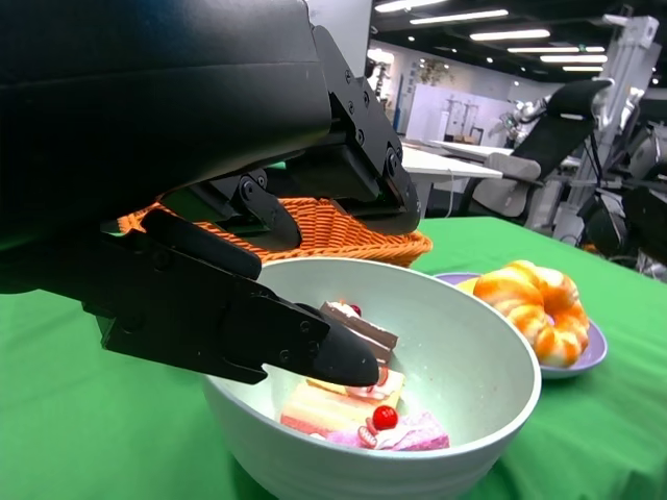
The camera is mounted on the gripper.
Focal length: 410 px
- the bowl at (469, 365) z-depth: 0.28 meters
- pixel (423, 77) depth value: 5.31 meters
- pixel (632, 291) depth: 0.60 meters
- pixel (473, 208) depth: 1.88 meters
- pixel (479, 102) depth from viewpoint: 5.46 meters
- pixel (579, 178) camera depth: 2.33 meters
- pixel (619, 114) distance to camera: 2.20 meters
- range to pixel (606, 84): 1.79 meters
